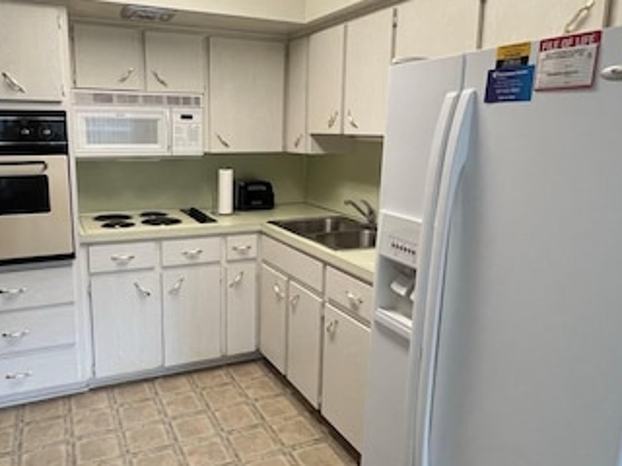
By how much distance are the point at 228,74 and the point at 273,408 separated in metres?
2.01

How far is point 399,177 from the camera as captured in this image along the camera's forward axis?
1.70 meters

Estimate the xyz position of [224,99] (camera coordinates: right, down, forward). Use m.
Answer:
(-0.56, -0.84, 3.20)

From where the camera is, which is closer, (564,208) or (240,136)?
(564,208)

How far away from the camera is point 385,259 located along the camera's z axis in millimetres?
1823

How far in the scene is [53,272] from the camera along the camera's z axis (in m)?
2.63

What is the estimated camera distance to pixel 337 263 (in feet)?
7.61

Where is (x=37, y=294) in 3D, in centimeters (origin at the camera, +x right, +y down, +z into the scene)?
(-144, 32, 261)

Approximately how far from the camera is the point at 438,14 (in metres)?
2.16

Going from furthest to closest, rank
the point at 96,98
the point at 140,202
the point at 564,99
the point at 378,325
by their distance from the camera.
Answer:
the point at 140,202 > the point at 96,98 > the point at 378,325 > the point at 564,99

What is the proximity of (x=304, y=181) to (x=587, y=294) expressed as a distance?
2.82 m

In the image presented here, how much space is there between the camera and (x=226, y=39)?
10.4 ft

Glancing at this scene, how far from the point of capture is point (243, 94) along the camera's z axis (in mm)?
3263

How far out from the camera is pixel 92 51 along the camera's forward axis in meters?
2.84

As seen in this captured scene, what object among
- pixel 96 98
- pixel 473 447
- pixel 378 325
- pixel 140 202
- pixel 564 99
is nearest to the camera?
pixel 564 99

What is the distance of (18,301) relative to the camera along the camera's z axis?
2567mm

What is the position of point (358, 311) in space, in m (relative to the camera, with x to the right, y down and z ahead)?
(0.19, 0.33, 2.23)

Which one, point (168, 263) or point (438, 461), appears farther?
point (168, 263)

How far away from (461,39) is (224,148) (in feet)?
5.42

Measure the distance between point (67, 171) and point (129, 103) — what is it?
616 millimetres

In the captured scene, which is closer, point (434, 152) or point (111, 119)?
point (434, 152)

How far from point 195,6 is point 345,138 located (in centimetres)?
116

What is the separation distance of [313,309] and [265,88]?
5.09 feet
